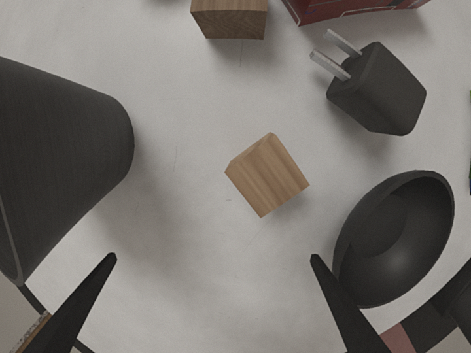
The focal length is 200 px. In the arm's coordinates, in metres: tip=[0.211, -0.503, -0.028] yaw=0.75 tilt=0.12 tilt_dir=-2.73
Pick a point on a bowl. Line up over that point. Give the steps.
Bowl: at (394, 236)
Spot straight below the gripper: (218, 232)
Error right in the picture ≈ 0.116 m
Error up in the picture ≈ -0.006 m
Picture right, in the arm's axes = (cos(yaw), sin(yaw)) = (cos(0.75), sin(0.75)) = (0.732, 0.682)
Picture up, in the arm's axes = (-sin(yaw), cos(yaw)) = (-0.682, 0.732)
Move = error right · picture right + error up · picture up = 0.116 · (0.732, 0.682) + (-0.006) · (-0.682, 0.732) = (0.089, 0.075) m
Goal = tip + move = (0.211, -0.503) + (0.089, 0.075) = (0.300, -0.428) m
Distance to move = √(0.089² + 0.075²) = 0.116 m
Lined up to begin with (within 0.02 m)? 0.116 ≥ 0.02, so no
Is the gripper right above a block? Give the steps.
Block: at (230, 18)
Spot straight below the gripper: (218, 232)
Error right in the picture ≈ 0.010 m
Error up in the picture ≈ 0.105 m
Picture right, in the arm's axes = (cos(yaw), sin(yaw)) = (cos(0.75), sin(0.75)) = (0.732, 0.682)
Picture up, in the arm's axes = (-sin(yaw), cos(yaw)) = (-0.682, 0.732)
Move = error right · picture right + error up · picture up = 0.010 · (0.732, 0.682) + 0.105 · (-0.682, 0.732) = (-0.064, 0.084) m
Goal = tip + move = (0.211, -0.503) + (-0.064, 0.084) = (0.147, -0.419) m
Distance to move = √((-0.064)² + 0.084²) = 0.106 m
Lined up (within 0.02 m)? 0.106 ≥ 0.02, so no
